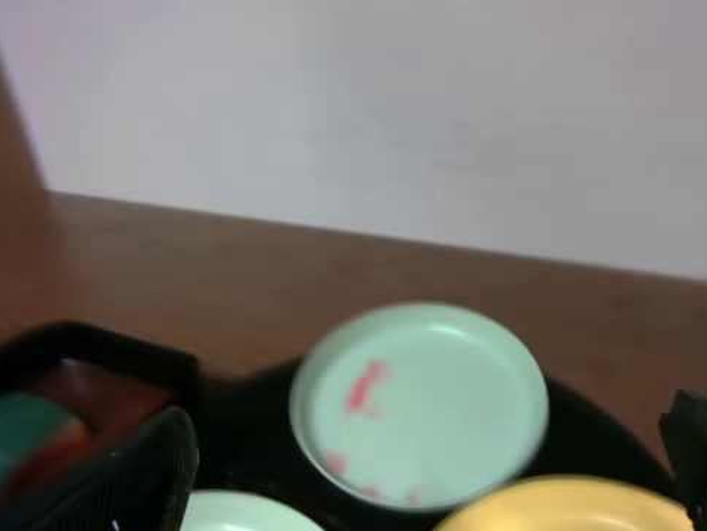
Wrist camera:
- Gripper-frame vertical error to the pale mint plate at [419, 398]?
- down 18.1 cm
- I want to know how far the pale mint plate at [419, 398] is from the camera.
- 37.5 cm
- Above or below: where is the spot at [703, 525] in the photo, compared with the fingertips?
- below
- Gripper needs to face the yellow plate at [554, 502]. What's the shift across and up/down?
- right 8.2 cm, down 17.8 cm
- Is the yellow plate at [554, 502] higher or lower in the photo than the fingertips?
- lower
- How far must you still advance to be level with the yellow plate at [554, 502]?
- 12.9 cm
